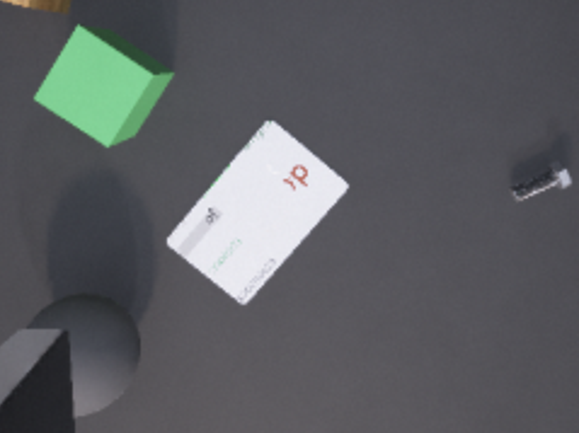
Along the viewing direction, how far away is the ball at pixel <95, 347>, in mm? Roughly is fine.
274
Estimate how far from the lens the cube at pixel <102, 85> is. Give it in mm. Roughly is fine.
250
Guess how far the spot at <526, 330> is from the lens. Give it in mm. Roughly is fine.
315
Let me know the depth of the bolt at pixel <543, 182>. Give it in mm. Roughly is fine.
284
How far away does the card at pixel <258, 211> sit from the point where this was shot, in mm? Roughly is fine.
302
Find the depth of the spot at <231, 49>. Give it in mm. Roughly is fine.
281
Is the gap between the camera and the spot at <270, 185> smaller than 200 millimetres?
no
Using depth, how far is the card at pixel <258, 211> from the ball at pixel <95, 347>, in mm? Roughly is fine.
98
